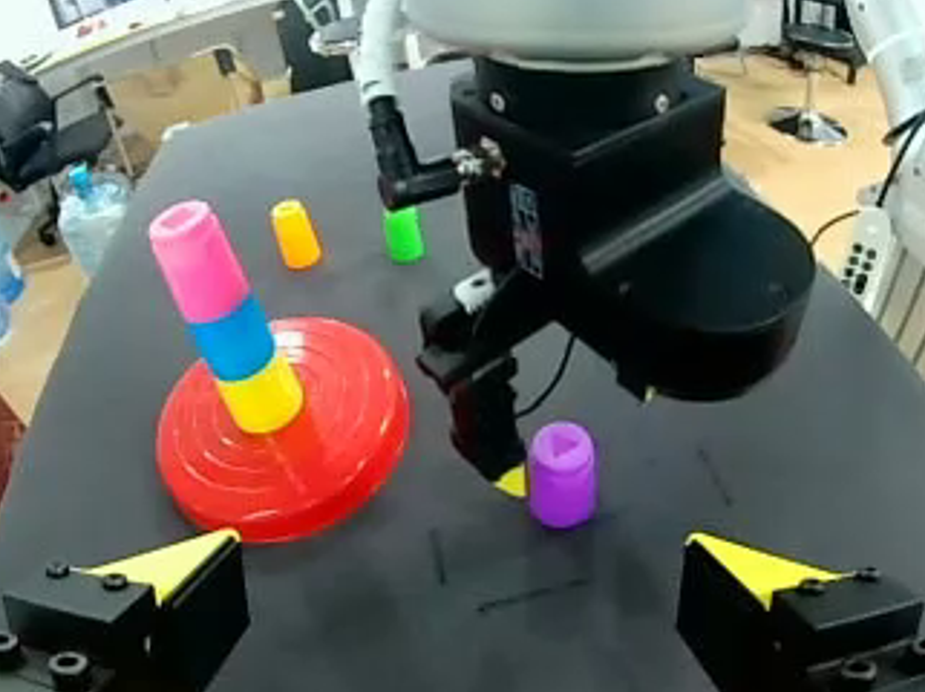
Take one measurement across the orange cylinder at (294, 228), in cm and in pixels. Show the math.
Actual size ≈ 6.6 cm
Edges: (287, 199), (306, 269)
Size in pixels = √((306 − 287)² + (269 − 199)²) = 73 px
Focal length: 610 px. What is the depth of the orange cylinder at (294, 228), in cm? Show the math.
Distance from the camera = focal length × actual size ÷ size in pixels = 610 × 6.6 ÷ 73 = 55.2 cm
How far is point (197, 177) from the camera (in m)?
0.743
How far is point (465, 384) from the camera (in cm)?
22.0
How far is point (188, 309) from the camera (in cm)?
29.9
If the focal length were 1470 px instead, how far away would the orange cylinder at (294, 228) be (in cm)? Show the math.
Distance from the camera = focal length × actual size ÷ size in pixels = 1470 × 6.6 ÷ 73 = 132.9 cm
